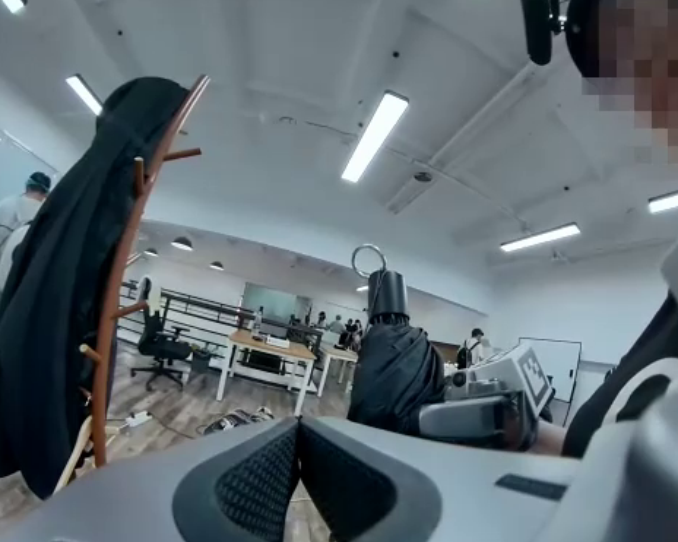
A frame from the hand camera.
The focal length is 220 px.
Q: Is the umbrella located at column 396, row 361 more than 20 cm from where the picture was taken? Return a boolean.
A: False
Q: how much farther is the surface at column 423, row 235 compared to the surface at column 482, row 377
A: Around 399.0 cm deeper.
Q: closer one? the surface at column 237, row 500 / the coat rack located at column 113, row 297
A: The surface at column 237, row 500 is closer to the camera.
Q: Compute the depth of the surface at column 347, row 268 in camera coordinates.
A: About 374.4 cm from the camera.
